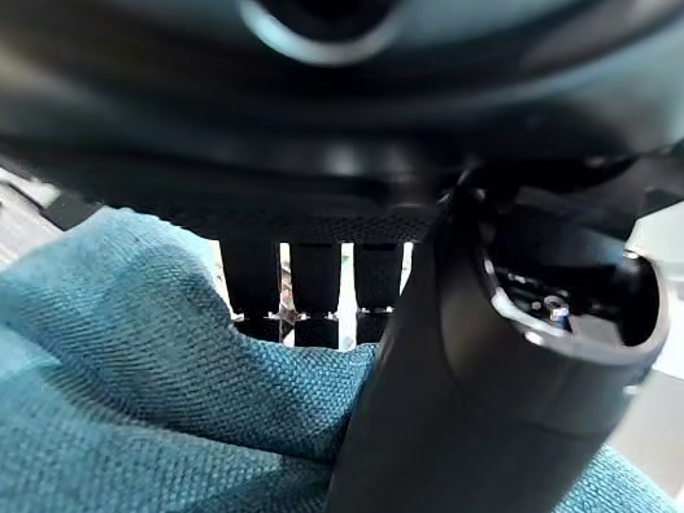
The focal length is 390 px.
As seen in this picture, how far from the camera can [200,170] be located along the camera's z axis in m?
0.069

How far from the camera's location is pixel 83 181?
0.071 meters

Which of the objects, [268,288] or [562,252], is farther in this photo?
[268,288]

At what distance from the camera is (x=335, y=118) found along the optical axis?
0.061 meters

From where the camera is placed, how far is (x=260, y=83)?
58mm

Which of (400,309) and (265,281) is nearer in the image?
(400,309)

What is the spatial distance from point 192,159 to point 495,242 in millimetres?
54

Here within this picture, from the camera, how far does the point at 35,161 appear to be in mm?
67

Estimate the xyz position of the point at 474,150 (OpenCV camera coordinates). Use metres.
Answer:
(0.021, -0.017, 0.063)

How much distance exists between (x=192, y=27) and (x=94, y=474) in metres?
0.104

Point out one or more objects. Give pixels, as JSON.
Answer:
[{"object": "blue cloth", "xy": [108, 437]}]

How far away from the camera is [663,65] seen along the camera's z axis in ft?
0.172

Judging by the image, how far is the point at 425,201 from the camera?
0.238 ft

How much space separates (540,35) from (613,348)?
47mm

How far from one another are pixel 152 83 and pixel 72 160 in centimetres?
2.1

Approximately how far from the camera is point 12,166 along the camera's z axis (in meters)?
0.069

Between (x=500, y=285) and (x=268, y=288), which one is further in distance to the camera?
(x=268, y=288)

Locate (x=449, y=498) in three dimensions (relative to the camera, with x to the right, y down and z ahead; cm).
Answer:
(2.1, 4.8, 7.4)
